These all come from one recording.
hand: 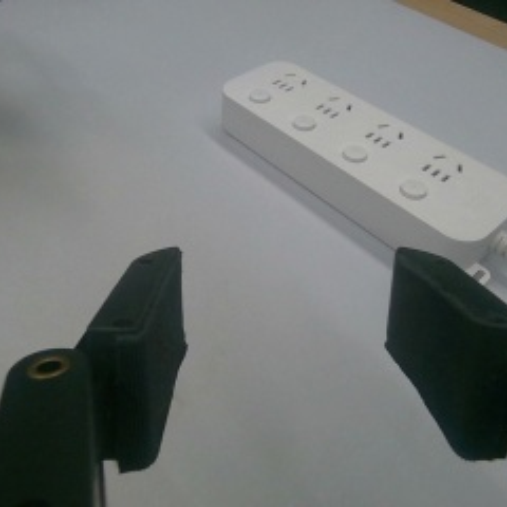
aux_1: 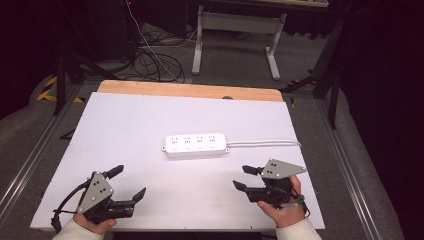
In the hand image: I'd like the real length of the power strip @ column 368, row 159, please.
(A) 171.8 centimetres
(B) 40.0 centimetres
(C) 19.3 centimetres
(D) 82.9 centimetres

(C) 19.3 centimetres

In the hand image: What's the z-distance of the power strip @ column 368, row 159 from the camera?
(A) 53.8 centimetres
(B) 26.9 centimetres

(B) 26.9 centimetres

